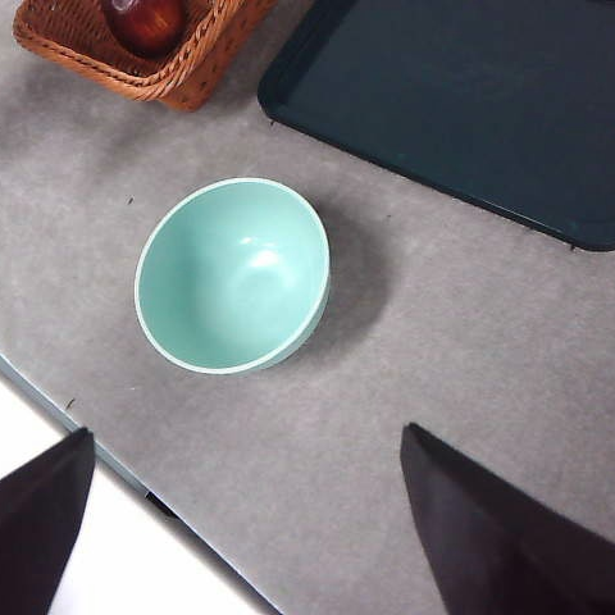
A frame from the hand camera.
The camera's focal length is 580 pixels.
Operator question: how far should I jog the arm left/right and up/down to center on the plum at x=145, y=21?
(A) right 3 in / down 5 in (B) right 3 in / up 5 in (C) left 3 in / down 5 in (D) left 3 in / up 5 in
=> D
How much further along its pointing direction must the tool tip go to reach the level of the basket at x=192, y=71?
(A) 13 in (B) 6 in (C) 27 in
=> A
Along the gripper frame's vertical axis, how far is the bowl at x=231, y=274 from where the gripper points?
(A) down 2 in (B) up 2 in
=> A
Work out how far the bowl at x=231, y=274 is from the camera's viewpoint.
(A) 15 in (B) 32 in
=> A
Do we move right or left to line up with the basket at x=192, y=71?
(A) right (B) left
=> B
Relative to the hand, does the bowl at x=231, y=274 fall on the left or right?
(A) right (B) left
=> B
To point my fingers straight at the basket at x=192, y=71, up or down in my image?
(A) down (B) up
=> B
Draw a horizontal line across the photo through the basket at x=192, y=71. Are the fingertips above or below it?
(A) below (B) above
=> A
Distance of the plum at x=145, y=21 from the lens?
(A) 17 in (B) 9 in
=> A
